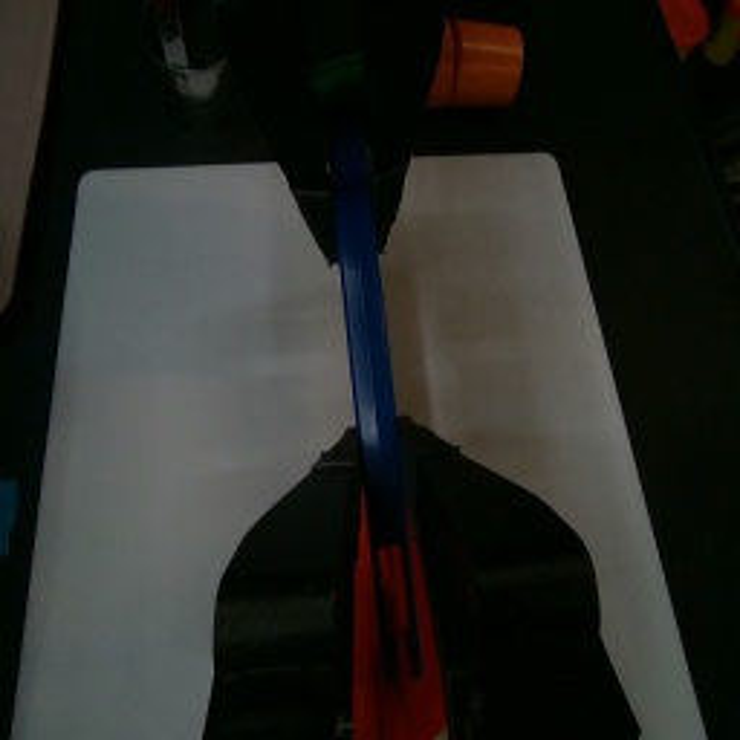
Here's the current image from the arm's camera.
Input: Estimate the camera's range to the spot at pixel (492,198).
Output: The z-distance from the camera to the spot at pixel (492,198) is 26.9 centimetres.
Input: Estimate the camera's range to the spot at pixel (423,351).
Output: The z-distance from the camera to the spot at pixel (423,351) is 23.8 centimetres.
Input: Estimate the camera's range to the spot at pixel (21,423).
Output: The z-distance from the camera to the spot at pixel (21,423) is 21.1 centimetres.
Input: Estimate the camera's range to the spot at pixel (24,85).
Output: The z-distance from the camera to the spot at pixel (24,85) is 26.1 centimetres.
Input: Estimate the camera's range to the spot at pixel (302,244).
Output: The z-distance from the camera to the spot at pixel (302,244) is 24.9 centimetres.
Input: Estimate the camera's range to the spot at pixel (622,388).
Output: The z-distance from the camera to the spot at pixel (622,388) is 24.4 centimetres.
